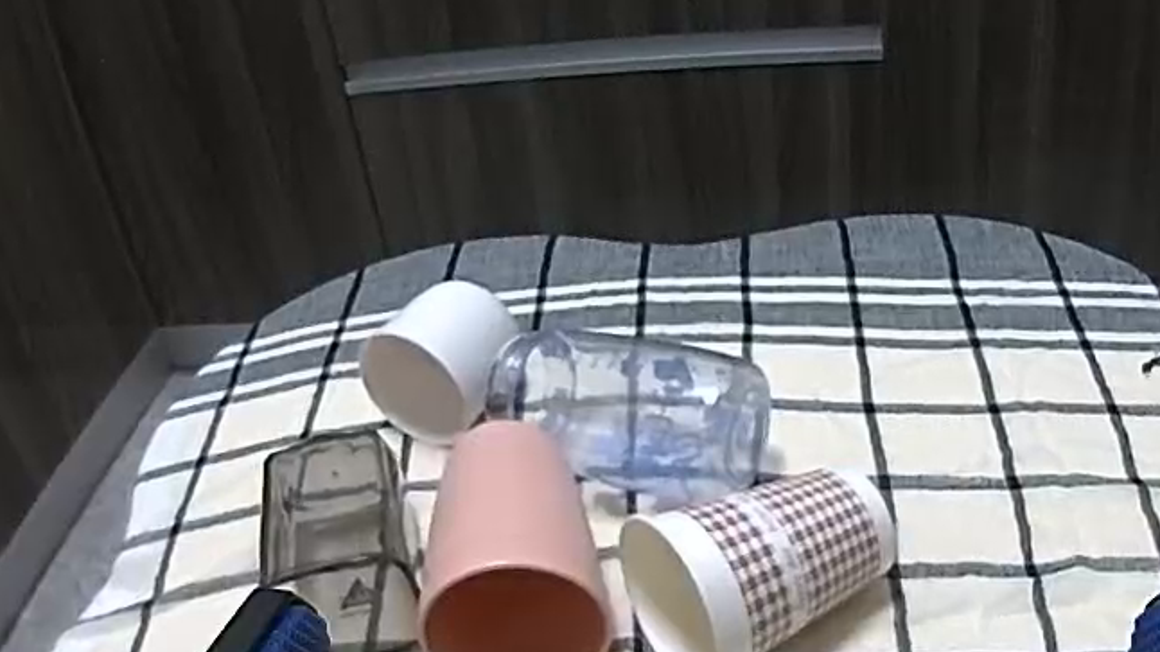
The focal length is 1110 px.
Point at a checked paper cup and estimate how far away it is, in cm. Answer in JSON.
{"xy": [760, 566], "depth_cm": 39.5}
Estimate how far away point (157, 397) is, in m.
1.39
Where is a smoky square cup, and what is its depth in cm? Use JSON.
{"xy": [338, 512], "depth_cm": 51.0}
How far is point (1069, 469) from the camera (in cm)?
49.7
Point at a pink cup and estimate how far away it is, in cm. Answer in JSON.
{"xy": [509, 566], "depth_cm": 38.3}
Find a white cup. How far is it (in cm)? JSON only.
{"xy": [437, 360], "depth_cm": 51.7}
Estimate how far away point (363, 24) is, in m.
1.12
